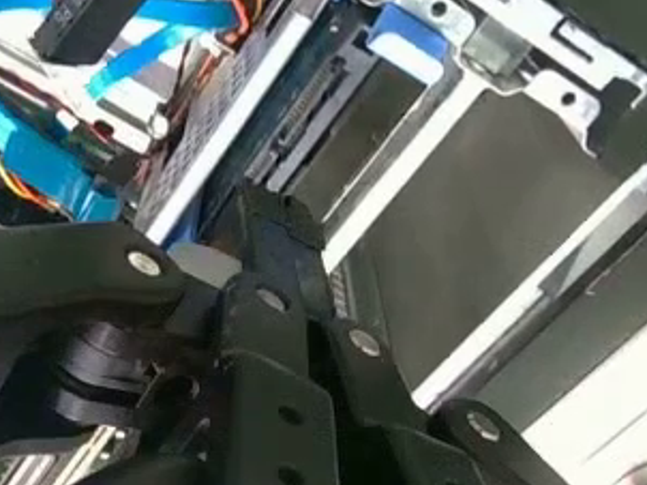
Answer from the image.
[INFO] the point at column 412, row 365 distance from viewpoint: 28.2 centimeters
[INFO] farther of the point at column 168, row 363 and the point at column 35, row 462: The point at column 35, row 462
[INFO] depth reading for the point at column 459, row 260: 28.6 centimeters
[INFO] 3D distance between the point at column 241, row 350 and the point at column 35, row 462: 27.0 centimeters
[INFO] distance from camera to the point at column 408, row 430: 10.9 centimeters
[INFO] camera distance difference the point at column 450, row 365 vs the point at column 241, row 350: 11.2 centimeters
